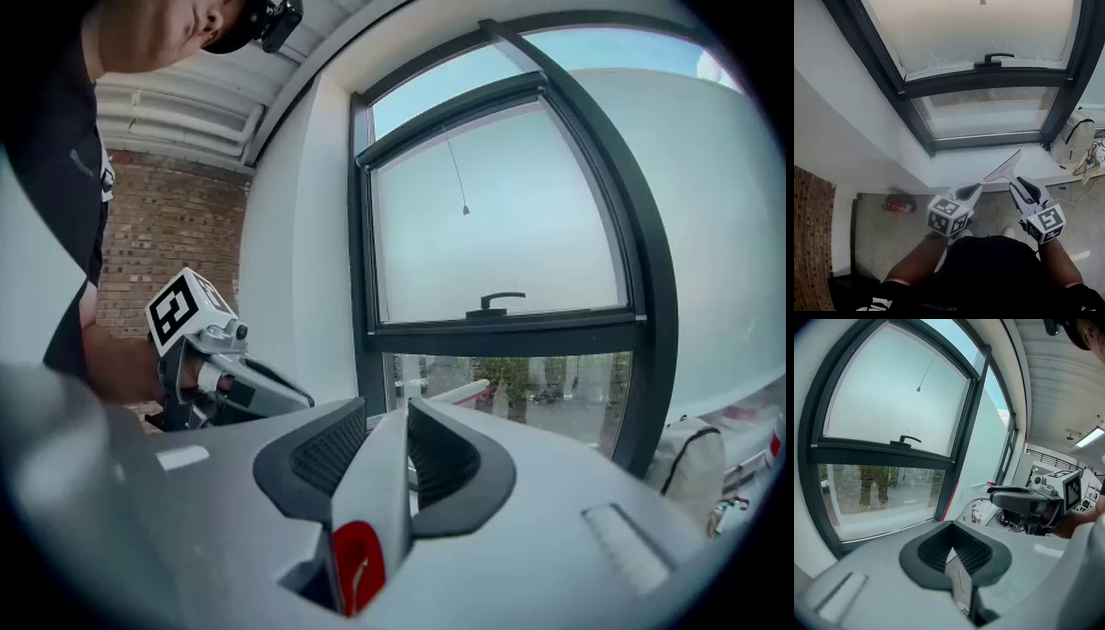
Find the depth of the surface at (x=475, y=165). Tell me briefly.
From the lens, the surface at (x=475, y=165) is about 21.1 in away.
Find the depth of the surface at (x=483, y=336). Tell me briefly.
From the lens, the surface at (x=483, y=336) is about 18.8 in away.
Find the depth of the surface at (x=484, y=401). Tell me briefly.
From the lens, the surface at (x=484, y=401) is about 21.8 in away.
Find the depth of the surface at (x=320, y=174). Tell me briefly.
From the lens, the surface at (x=320, y=174) is about 24.9 in away.
